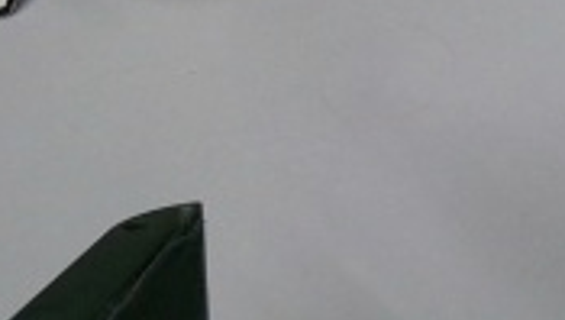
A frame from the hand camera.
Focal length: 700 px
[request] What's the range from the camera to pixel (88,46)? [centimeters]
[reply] Maybe 24.1 cm.
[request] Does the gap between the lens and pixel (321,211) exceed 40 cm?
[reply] no
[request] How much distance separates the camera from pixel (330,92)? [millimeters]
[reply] That's 197 mm.
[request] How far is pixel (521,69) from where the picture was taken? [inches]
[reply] About 7.2 in from the camera.
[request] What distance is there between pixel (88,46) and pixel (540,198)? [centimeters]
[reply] About 15.6 cm.
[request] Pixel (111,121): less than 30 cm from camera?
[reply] yes
